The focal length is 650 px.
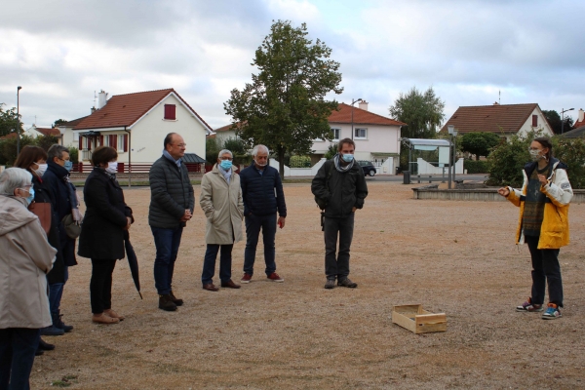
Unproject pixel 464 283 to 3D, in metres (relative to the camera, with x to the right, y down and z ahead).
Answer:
(2.28, 1.17, 8.63)

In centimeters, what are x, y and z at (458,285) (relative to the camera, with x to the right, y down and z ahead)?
(217, 118, 851)

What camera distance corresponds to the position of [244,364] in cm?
527

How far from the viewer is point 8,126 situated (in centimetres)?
6241

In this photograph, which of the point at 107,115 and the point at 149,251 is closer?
the point at 149,251

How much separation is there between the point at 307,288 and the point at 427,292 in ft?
4.94

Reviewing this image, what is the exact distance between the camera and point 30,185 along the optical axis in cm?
425

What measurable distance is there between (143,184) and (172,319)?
34642mm

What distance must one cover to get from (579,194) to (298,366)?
19.8 meters

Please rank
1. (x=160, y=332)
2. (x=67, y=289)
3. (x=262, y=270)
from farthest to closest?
(x=262, y=270), (x=67, y=289), (x=160, y=332)

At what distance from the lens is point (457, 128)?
74.4 m

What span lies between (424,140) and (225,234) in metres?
28.6

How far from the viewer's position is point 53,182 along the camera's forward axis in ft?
20.3

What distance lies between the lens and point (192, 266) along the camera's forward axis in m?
10.2

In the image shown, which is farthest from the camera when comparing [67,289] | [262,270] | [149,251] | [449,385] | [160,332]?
[149,251]

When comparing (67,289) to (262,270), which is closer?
(67,289)

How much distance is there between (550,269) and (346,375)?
2.97 meters

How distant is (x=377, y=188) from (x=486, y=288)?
2588 cm

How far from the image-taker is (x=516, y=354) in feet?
17.9

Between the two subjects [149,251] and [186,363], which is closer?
[186,363]

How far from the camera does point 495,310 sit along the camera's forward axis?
6.98 metres

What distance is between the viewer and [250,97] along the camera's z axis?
4872 cm

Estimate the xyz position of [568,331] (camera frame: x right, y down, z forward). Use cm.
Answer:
(260, 129, 614)
